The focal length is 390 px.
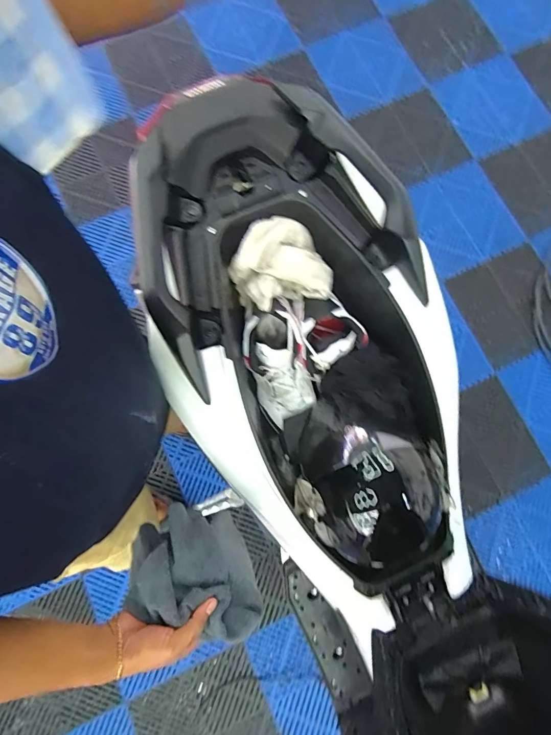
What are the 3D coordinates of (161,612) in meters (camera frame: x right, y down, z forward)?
(-0.137, 0.295, 0.466)

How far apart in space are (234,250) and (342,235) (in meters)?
0.18

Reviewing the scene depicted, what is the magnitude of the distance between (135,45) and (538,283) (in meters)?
1.94

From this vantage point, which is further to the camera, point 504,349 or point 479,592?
point 504,349

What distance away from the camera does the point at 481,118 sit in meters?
1.59

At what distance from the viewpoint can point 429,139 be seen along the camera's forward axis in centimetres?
156.9

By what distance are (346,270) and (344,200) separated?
0.368 ft

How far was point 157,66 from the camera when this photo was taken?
169.8 cm

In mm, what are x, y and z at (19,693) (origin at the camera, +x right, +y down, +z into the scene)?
(-248, 315, 374)

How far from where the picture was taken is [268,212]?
638 mm

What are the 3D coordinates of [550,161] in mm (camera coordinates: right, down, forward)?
(1058, -791, 1488)

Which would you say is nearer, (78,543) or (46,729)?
(78,543)

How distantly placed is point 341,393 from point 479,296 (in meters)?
1.10

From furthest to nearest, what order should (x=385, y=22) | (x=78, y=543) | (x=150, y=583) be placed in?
(x=385, y=22)
(x=150, y=583)
(x=78, y=543)

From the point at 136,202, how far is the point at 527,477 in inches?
58.26

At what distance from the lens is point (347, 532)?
25.69 inches

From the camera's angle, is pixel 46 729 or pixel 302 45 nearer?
pixel 46 729

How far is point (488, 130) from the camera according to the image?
1.56m

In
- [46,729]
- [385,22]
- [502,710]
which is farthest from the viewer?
[385,22]

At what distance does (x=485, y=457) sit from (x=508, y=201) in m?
1.05

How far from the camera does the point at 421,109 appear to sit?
1579mm

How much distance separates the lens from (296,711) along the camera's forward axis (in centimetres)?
117.8

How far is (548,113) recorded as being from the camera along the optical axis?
1.54 metres
